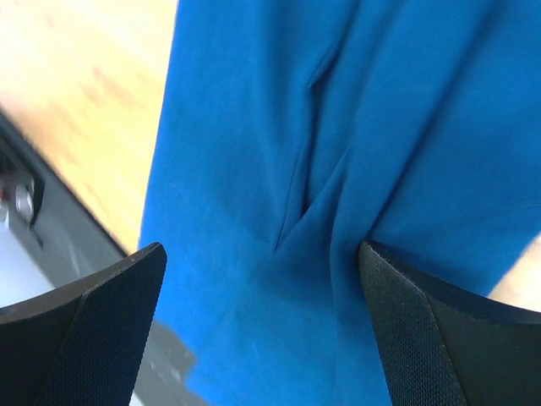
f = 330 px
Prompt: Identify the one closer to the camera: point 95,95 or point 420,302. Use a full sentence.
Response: Of point 95,95 and point 420,302, the lower depth value goes to point 420,302.

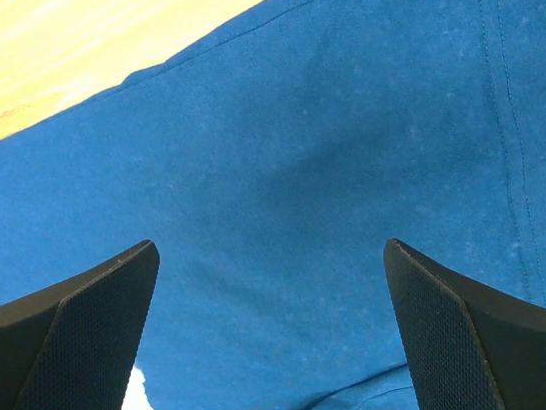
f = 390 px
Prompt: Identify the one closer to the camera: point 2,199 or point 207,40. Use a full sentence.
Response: Of point 2,199 and point 207,40, the lower depth value goes to point 207,40.

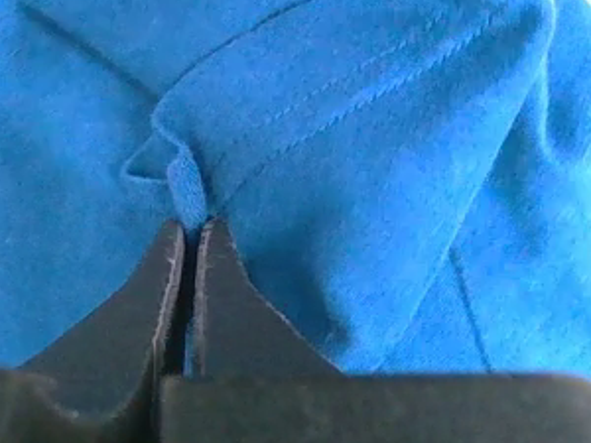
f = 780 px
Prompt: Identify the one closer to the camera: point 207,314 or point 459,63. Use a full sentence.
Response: Of point 207,314 and point 459,63, the lower depth value goes to point 207,314.

